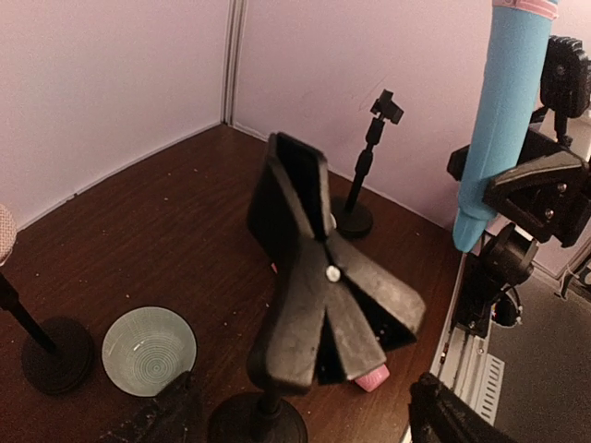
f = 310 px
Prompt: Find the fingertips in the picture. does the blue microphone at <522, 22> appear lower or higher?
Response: higher

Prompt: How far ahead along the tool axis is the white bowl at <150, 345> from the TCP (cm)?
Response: 17.7

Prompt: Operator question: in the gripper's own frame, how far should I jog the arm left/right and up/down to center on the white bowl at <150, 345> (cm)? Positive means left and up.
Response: (18.7, -17.5)

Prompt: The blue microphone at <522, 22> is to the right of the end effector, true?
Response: yes

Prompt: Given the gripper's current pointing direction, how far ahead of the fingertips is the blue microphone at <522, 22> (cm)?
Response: 7.6

